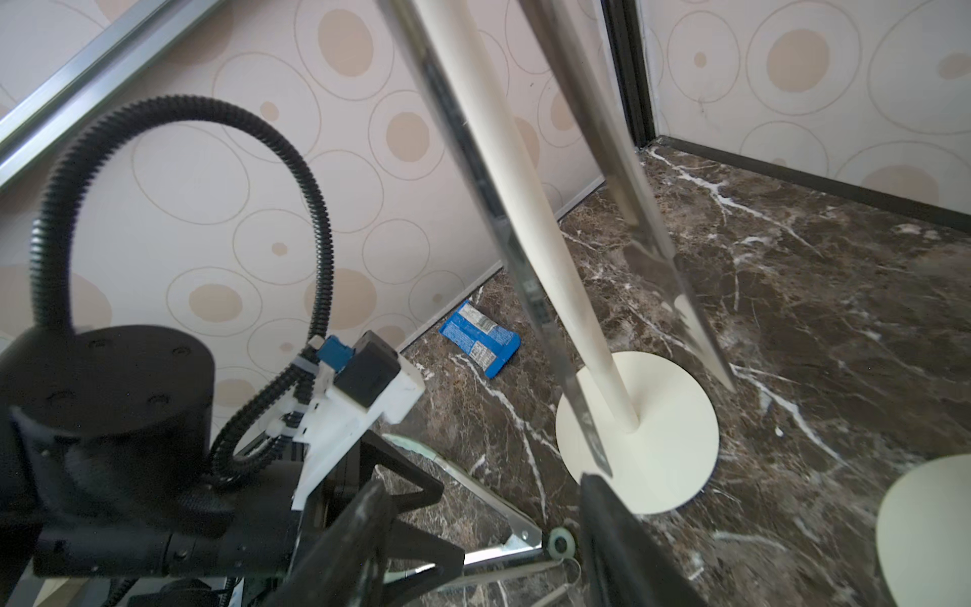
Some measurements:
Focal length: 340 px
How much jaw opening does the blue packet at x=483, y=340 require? ~55 mm
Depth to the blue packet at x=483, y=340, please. ~452 mm
